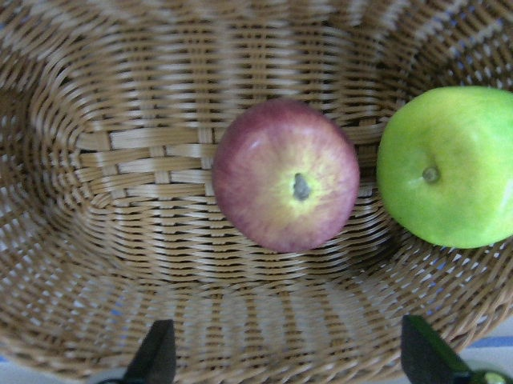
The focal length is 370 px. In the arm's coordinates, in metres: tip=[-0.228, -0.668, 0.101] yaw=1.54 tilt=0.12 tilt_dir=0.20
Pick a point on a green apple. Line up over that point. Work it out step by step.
Green apple: pixel (444, 170)
Going straight down, the gripper lands at: (272, 247)
Offset right in the image ≈ 0.078 m
Offset up in the image ≈ 0.061 m
Image right, in the arm's axes = (cos(yaw), sin(yaw)) = (cos(1.54), sin(1.54)) = (0.031, 1.000)
Image up, in the arm's axes = (-sin(yaw), cos(yaw)) = (-1.000, 0.031)
Move = offset right * image right + offset up * image up = 0.078 * (0.031, 1.000) + 0.061 * (-1.000, 0.031) = (-0.059, 0.080) m
New position = tip + move = (-0.228, -0.668) + (-0.059, 0.080) = (-0.287, -0.588) m
Length of the move = sqrt((-0.059)^2 + 0.080^2) = 0.099 m
Lined up to begin with (within 0.02 m)? 0.099 >= 0.02, so no
